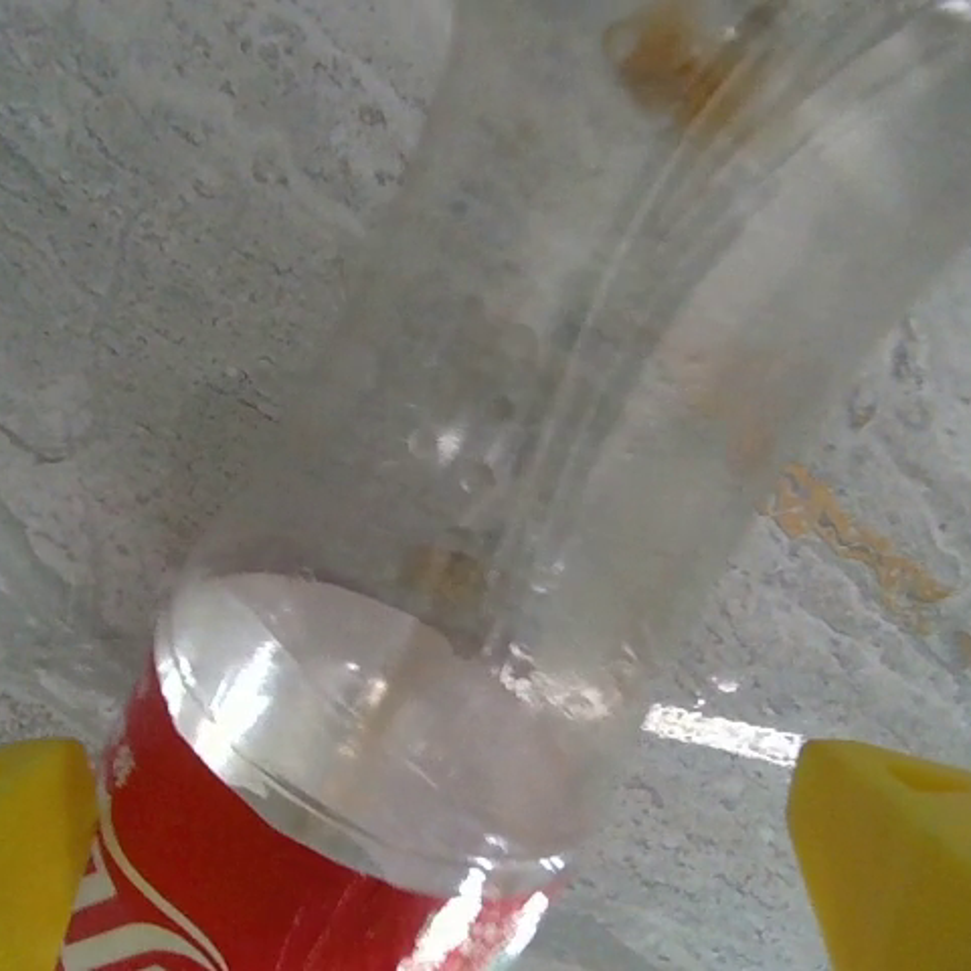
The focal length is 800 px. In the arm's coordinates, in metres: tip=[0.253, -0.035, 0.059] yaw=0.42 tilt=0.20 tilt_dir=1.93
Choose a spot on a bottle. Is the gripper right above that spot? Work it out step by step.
Bottle: pixel (439, 670)
Spot straight below the gripper: (439, 785)
Error right in the image: about 0.000 m
Error up in the image: about -0.004 m
Image right, in the arm's axes = (cos(yaw), sin(yaw)) = (cos(0.42), sin(0.42)) = (0.913, 0.408)
Image up, in the arm's axes = (-sin(yaw), cos(yaw)) = (-0.408, 0.913)
Move = error right * image right + error up * image up = 0.000 * (0.913, 0.408) + (-0.004) * (-0.408, 0.913) = (0.002, -0.004) m
New position = tip + move = (0.253, -0.035) + (0.002, -0.004) = (0.255, -0.039) m
Distance to move = sqrt(0.002^2 + (-0.004)^2) = 0.004 m
Lined up (within 0.02 m)? 0.004 < 0.02, so yes
